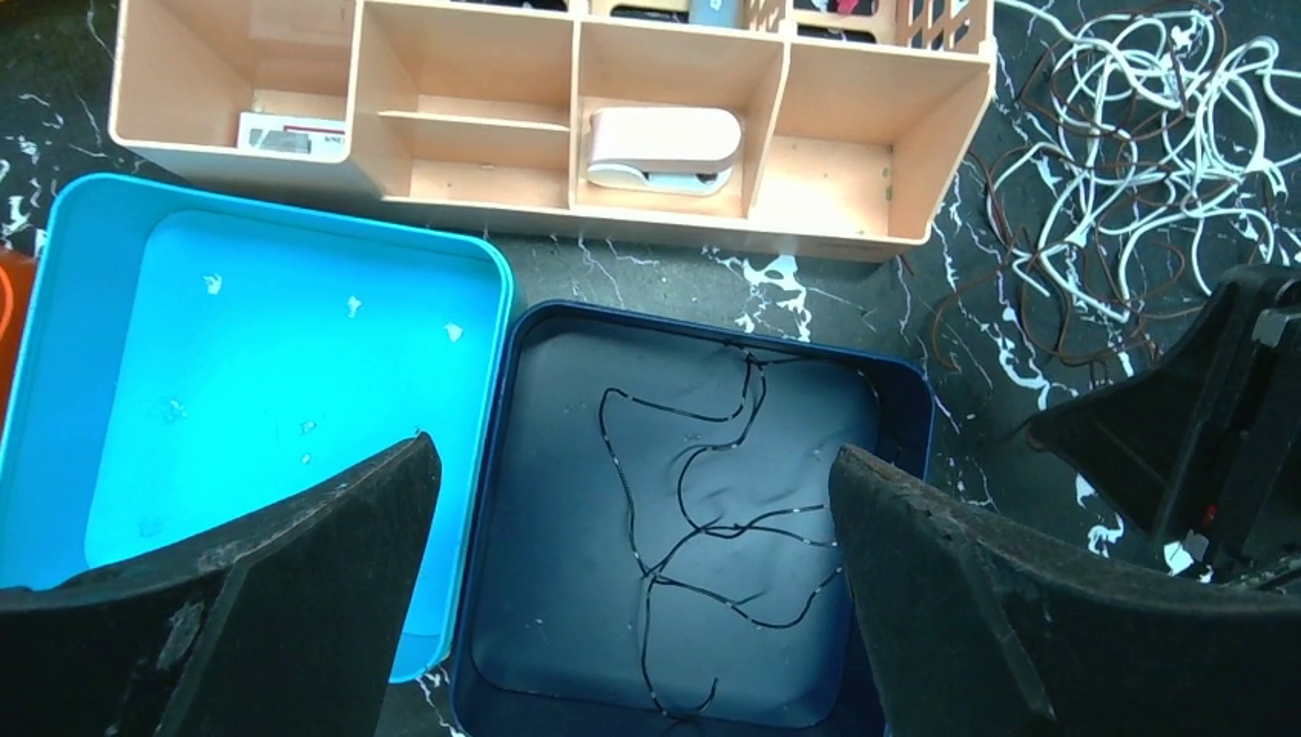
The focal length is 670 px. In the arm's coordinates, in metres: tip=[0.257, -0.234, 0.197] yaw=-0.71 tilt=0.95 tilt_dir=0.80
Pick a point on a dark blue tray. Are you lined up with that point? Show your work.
Dark blue tray: pixel (568, 630)
Where the gripper would land if it went straight down: (603, 434)
Error right in the picture ~ -0.016 m
Error up in the picture ~ -0.094 m
Picture right, in the arm's axes = (cos(yaw), sin(yaw)) = (cos(-0.71), sin(-0.71)) = (0.758, -0.652)
Picture up, in the arm's axes = (-sin(yaw), cos(yaw)) = (0.652, 0.758)
Move = error right * picture right + error up * picture up = -0.016 * (0.758, -0.652) + (-0.094) * (0.652, 0.758) = (-0.073, -0.061) m
New position = tip + move = (0.257, -0.234) + (-0.073, -0.061) = (0.184, -0.295) m
Distance to move = sqrt((-0.073)**2 + (-0.061)**2) = 0.095 m
Lined up (within 0.02 m)? 0.095 >= 0.02, so no
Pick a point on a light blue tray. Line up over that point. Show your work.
Light blue tray: pixel (261, 386)
Where the gripper would land if it went straight down: (603, 434)
Error right in the picture ~ -0.164 m
Error up in the picture ~ 0.022 m
Picture right, in the arm's axes = (cos(yaw), sin(yaw)) = (cos(-0.71), sin(-0.71)) = (0.758, -0.652)
Picture up, in the arm's axes = (-sin(yaw), cos(yaw)) = (0.652, 0.758)
Move = error right * picture right + error up * picture up = -0.164 * (0.758, -0.652) + 0.022 * (0.652, 0.758) = (-0.110, 0.124) m
New position = tip + move = (0.257, -0.234) + (-0.110, 0.124) = (0.147, -0.110) m
Distance to move = sqrt((-0.110)**2 + 0.124**2) = 0.166 m
Lined up already (within 0.02 m)? 0.166 >= 0.02, so no
